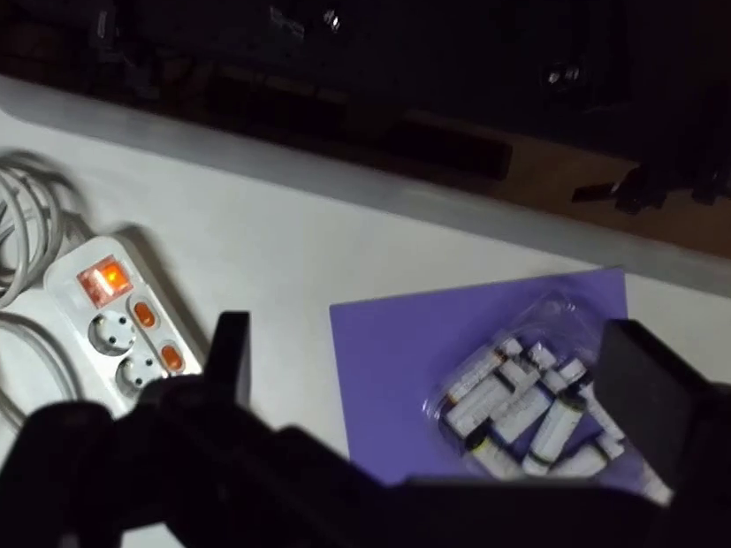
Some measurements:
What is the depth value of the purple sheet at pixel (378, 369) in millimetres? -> I'd estimate 576 millimeters.
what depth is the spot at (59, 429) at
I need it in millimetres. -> About 99 millimeters.
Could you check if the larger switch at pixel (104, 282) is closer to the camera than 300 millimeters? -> no
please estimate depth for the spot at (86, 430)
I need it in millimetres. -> 101 millimeters from the camera.
